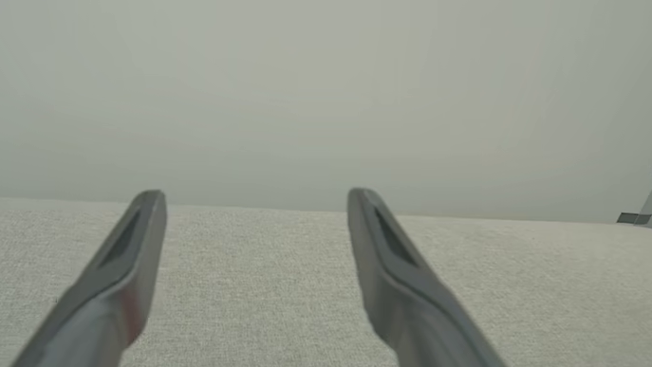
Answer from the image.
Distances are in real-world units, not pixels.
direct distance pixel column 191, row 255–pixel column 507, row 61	55.6 cm
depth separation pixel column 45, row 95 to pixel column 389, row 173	17.2 cm
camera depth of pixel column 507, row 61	71.9 cm
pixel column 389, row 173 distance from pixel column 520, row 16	28.4 cm
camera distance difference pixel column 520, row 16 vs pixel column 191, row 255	31.1 cm
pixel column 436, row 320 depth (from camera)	7.9 cm
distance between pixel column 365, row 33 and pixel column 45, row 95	46.0 cm
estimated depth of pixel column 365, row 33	65.4 cm
